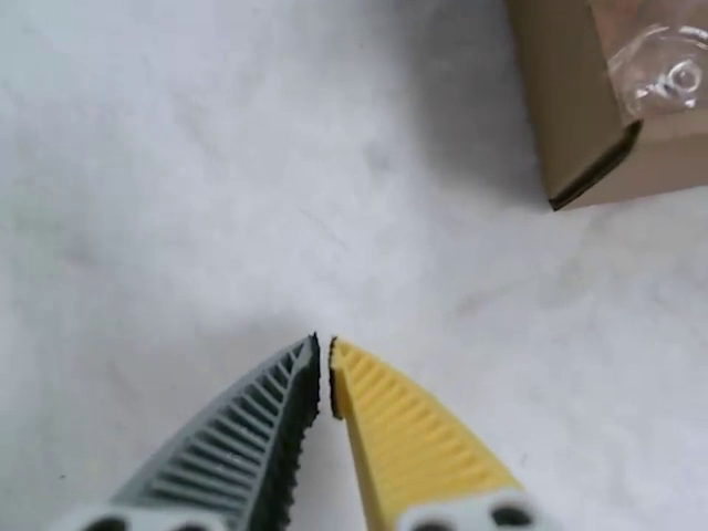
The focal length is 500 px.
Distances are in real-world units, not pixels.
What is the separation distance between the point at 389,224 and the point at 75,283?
9.5 centimetres

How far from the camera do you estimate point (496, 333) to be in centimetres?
14.1

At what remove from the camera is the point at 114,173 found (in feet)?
0.497

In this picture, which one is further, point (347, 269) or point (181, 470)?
point (347, 269)

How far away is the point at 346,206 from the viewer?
14.7cm

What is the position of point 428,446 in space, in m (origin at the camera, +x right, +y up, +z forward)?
(0.016, -0.035, 0.095)

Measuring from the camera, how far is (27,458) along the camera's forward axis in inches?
5.90

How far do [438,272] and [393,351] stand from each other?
0.085 feet

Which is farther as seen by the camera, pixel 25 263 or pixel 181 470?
pixel 25 263

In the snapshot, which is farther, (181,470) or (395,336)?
(395,336)

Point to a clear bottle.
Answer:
(664, 66)

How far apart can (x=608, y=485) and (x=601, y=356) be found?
0.112 feet

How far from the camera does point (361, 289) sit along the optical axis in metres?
0.145

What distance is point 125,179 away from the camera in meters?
0.151

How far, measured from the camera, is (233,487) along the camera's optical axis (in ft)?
0.275

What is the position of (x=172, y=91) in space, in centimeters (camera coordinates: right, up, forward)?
(-5.2, 5.0, 15.2)

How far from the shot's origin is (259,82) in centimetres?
14.9
